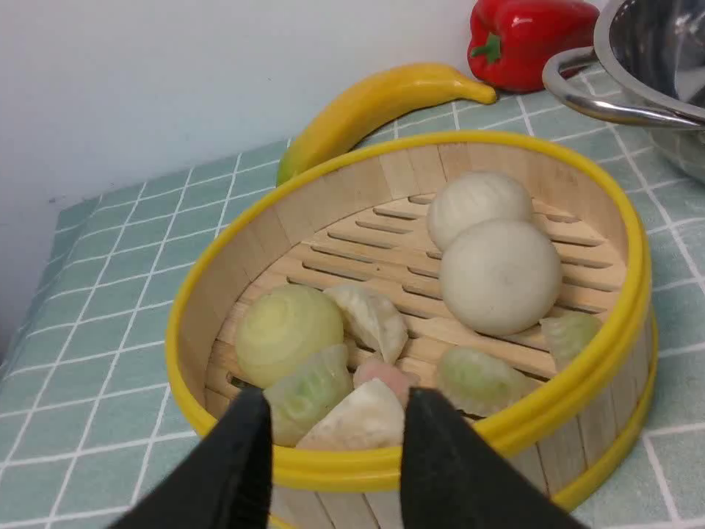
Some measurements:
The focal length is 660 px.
**Question:** Camera distance of the spot at (510, 123), in centimeters? Number only.
**Answer:** 46.5

**Question:** Which object lies further away from the lens, the spot at (24, 143) or the spot at (597, 444)?
**Answer:** spot at (24, 143)

**Question:** Please tell me the depth of the spot at (466, 296) as seen from the camera. Report lengths in centimeters. Number only.
**Answer:** 29.7

**Question:** What's the z-distance of the spot at (660, 382) from the camera, in centimeters? Number only.
**Answer:** 27.4

**Question:** Please estimate how far the spot at (24, 143) lies from the spot at (580, 147). Report lengths in centimeters. Number only.
**Answer:** 46.0

